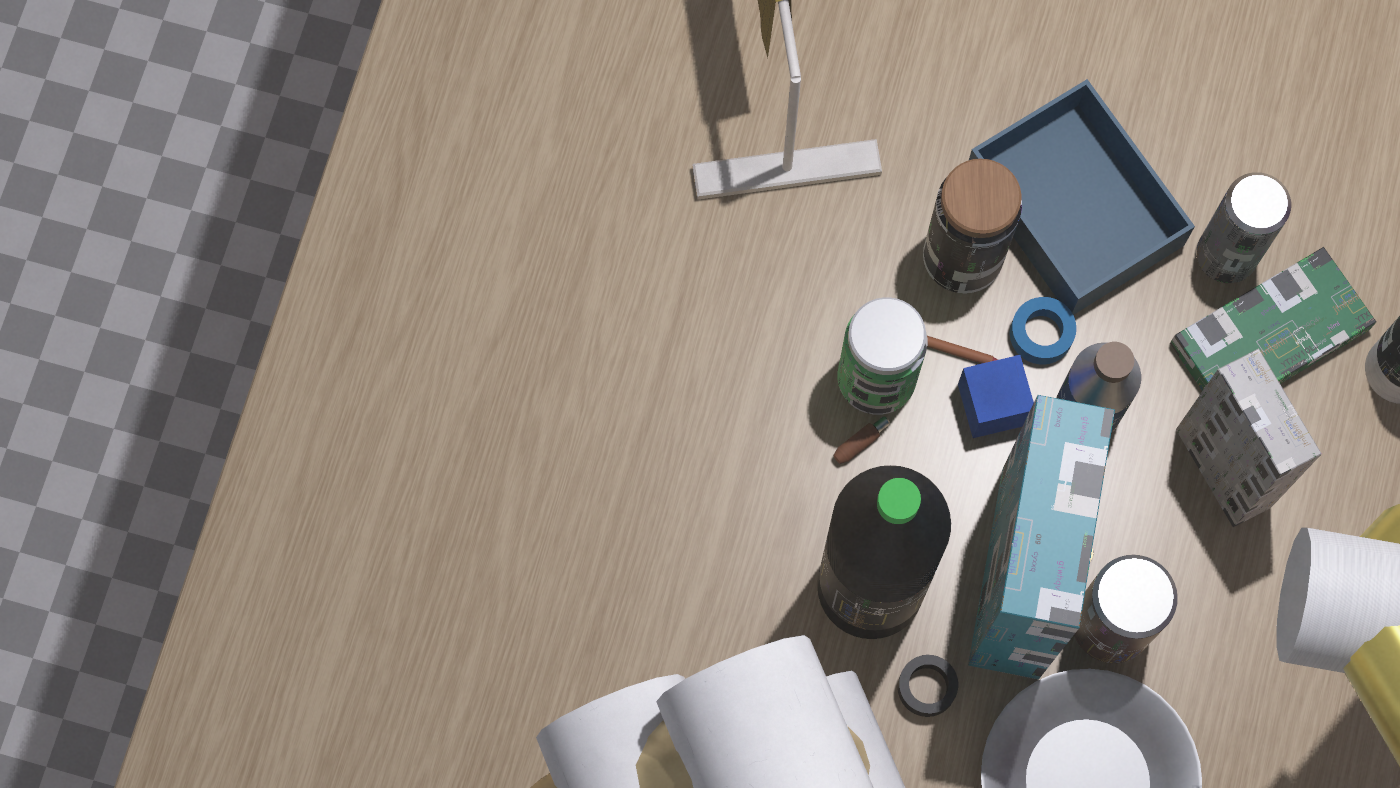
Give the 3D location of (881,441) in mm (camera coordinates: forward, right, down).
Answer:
(2140, 152, 40)

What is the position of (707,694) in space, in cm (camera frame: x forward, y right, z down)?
(160.1, 0.5, 18.8)

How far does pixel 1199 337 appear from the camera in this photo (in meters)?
2.138

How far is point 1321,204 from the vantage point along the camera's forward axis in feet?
7.210

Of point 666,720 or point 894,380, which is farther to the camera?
point 894,380

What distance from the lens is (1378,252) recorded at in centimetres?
218.6

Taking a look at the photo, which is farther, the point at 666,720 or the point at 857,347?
the point at 857,347

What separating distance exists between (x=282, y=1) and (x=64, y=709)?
2.840ft

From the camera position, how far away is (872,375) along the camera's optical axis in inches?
80.35

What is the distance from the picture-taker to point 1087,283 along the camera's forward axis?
2.175 metres

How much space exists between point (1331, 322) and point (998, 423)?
0.296m

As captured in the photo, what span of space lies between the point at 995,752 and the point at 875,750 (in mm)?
231

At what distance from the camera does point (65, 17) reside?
9.928 feet

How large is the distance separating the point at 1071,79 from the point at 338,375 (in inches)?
26.87

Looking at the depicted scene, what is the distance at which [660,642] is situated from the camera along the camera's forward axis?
2094 mm

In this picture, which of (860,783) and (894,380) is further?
(894,380)

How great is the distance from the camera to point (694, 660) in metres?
2.090
